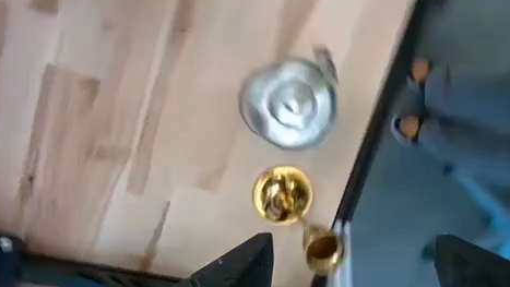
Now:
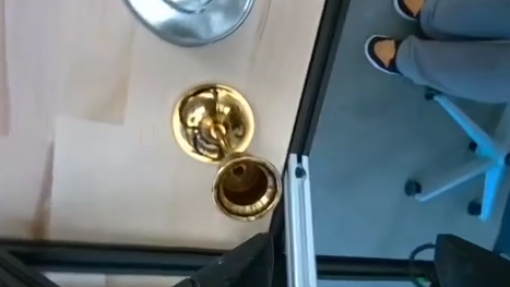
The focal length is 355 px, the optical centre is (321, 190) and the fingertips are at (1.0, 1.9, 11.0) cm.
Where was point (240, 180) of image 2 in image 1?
[318, 245]
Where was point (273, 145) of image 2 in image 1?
[324, 213]
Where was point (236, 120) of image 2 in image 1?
[300, 193]
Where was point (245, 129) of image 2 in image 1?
[306, 200]
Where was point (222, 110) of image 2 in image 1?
[289, 185]
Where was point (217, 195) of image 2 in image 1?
[308, 257]
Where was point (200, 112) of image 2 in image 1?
[276, 187]
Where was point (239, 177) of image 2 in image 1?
[319, 243]
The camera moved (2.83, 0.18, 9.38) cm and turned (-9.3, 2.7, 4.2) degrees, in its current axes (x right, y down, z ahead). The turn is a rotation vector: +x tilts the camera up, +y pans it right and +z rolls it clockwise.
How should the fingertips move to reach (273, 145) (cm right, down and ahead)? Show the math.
Match in image 1: (324, 213)
Lens distortion: small
With the camera's turn undone = (324, 213) rotated by (9.3, -2.7, -4.2) degrees = (307, 156)
Disparity in x = 307 − 273 = 34 px
Pixels from centre = 307 − 321 = -14 px
Depth = (focal length × move right − pixels from centre × move ahead) / disparity = (355 × 2.83 − (-14) × 9.38) / 34 = (1004.65 − (-131.32)) / 34 = 1135.97 / 34 = 33.4 cm
Right of the camera = (x − centre x) × depth / focal length = (273 − 321) × 33.4 / 355 = -4.5 cm
Down from the camera = (y − centre y) × depth / focal length = (145 − 190) × 33.4 / 355 = -4.2 cm
From the fingertips = (right, down, depth) − fingertips = (-4.5, -4.2, 33.4) − (1.0, 1.9, 11.0) = (-5.5, -6.1, 22.4) cm
Between the fingers? no
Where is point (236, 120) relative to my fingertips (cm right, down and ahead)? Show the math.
Match in image 1: (300, 193)
Lens distortion: small
With the camera's turn undone = (300, 193) rotated by (9.3, -2.7, -4.2) degrees = (281, 137)
Disparity in x = 281 − 236 = 45 px
Pixels from centre = 281 − 321 = -40 px
Depth = (focal length × move right − pixels from centre × move ahead) / disparity = (355 × 2.83 − (-40) × 9.38) / 45 = (1004.65 − (-375.2)) / 45 = 1379.85 / 45 = 30.7 cm
Right of the camera = (x − centre x) × depth / focal length = (236 − 321) × 30.7 / 355 = -7.4 cm
Down from the camera = (y − centre y) × depth / focal length = (120 − 190) × 30.7 / 355 = -6.1 cm
From the fingertips = (right, down, depth) − fingertips = (-7.4, -6.1, 30.7) − (1.0, 1.9, 11.0) = (-8.4, -8.0, 19.7) cm
Between the fingers? no
